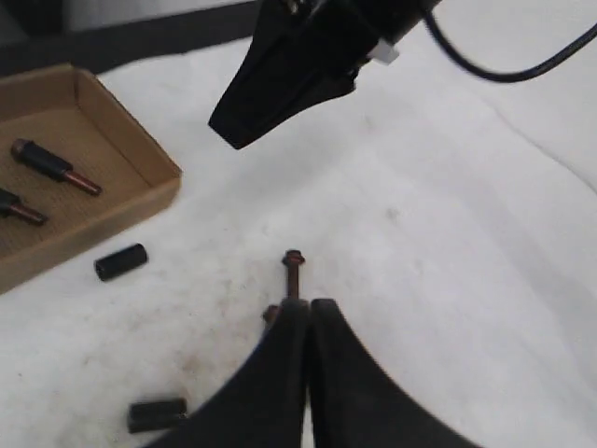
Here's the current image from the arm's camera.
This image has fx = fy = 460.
measured depth of the surface at (193, 164): 43.7 cm
depth of the surface at (370, 147): 55.2 cm
farther of the surface at (283, 110) and the surface at (250, 179): the surface at (250, 179)
the surface at (168, 14)/the surface at (207, 365) closer to camera: the surface at (207, 365)
